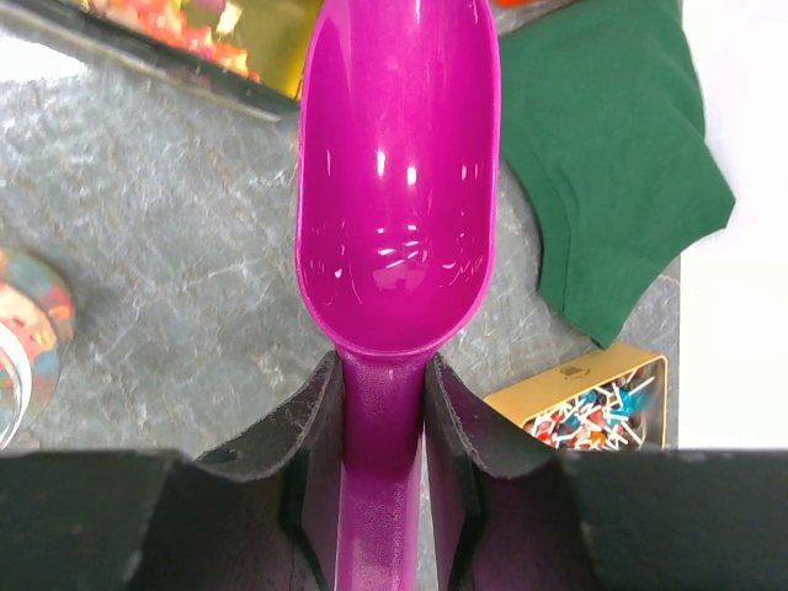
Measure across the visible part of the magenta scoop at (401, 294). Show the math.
True size ~ 5.2 cm
Opposite edges: (300, 291), (483, 297)
Size in pixels = sqrt((483 - 300)**2 + (297 - 291)**2) = 183 px
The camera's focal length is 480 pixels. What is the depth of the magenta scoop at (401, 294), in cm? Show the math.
Distance = focal length * true size / size in pixels = 480 * 5.2 / 183 = 13.6 cm
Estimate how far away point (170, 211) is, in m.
0.278
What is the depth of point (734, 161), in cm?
46.6
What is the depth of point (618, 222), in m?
0.432
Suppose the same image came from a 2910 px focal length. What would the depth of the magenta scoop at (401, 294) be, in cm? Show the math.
Distance = focal length * true size / size in pixels = 2910 * 5.2 / 183 = 82.7 cm
